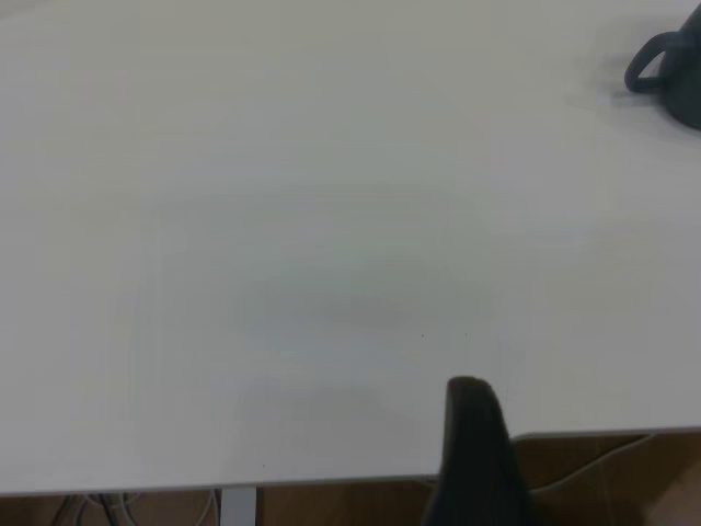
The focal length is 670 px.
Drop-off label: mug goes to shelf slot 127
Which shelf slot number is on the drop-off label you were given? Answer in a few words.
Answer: Shelf slot 127
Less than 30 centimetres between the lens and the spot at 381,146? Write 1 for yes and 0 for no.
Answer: 0
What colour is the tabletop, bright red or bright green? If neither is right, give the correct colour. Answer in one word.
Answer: White
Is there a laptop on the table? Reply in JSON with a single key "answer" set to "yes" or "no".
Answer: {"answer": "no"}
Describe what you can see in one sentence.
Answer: A mostly bare white tabletop is seen from above, with part of a dark mug at the upper right, a dark gripper part at the bottom, and cables on a brown floor beyond the table's edge.
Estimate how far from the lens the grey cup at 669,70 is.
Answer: approximately 54.1 centimetres
